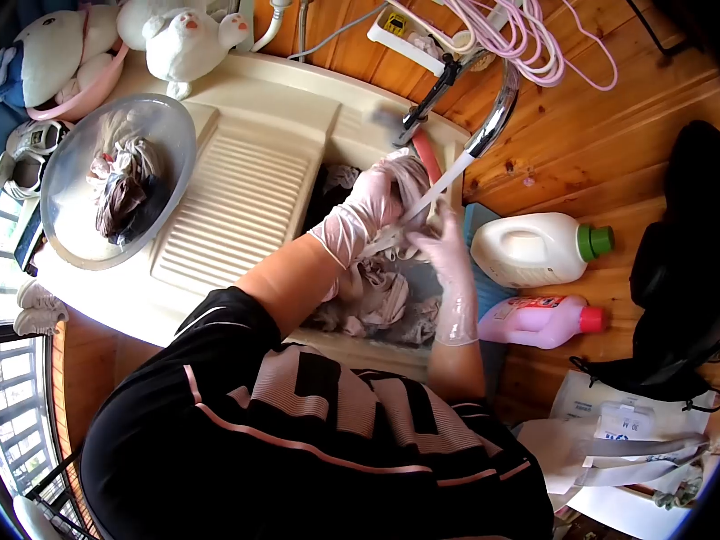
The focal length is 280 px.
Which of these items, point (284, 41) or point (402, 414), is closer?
point (402, 414)

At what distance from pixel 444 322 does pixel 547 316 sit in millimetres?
184

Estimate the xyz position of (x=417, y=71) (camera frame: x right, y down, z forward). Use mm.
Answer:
(122, -396, 443)

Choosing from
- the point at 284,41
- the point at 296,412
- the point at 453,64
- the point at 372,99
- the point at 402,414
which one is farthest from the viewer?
the point at 372,99

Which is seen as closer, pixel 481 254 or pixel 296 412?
pixel 296 412

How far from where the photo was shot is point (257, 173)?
0.470 meters

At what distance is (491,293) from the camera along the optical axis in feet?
1.731

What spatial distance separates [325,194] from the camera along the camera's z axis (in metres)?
0.587

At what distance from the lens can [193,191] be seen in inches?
16.92

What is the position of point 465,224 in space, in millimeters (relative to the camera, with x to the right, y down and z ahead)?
(218, -93, 536)

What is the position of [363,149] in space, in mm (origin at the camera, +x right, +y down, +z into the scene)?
(10, -257, 555)

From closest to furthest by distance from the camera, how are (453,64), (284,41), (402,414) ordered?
(402,414)
(453,64)
(284,41)

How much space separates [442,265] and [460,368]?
0.492ft

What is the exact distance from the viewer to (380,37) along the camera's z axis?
30.0 cm

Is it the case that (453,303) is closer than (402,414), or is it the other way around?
(402,414)

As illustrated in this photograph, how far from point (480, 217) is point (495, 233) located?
12.6 cm

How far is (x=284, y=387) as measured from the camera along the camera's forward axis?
182mm

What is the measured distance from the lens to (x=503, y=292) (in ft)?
1.789

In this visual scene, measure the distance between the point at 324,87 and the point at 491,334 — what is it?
23.79 inches

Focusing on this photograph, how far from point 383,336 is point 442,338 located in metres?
0.243

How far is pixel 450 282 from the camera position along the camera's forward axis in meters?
0.394

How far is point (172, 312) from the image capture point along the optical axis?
365 mm

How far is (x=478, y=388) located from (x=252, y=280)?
0.335 metres
